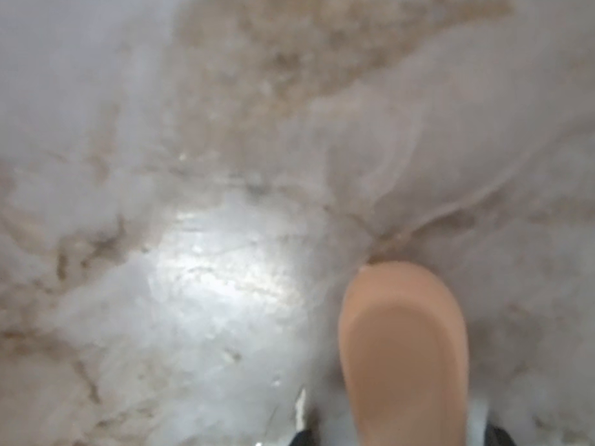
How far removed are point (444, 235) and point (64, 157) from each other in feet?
0.22

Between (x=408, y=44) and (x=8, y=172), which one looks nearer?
(x=408, y=44)

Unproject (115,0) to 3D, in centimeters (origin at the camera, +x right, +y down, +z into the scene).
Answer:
(-2.6, -3.1, 7.2)

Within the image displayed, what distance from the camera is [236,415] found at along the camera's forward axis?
0.10 meters

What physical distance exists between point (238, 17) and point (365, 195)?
32mm

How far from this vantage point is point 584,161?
6.2 cm

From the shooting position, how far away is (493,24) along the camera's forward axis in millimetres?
58

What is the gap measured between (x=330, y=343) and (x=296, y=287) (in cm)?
1.3

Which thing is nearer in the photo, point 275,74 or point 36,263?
point 275,74

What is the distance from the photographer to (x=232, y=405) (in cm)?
10.0

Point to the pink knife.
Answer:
(409,392)

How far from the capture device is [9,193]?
9.1cm

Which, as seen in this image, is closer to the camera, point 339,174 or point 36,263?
point 339,174

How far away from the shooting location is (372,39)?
2.52 inches

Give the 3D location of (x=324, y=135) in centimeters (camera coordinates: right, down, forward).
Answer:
(0.5, -1.3, 7.2)

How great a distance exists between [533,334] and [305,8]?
0.07 m

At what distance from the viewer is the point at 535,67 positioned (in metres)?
0.06

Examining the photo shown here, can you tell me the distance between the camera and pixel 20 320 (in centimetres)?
10.3
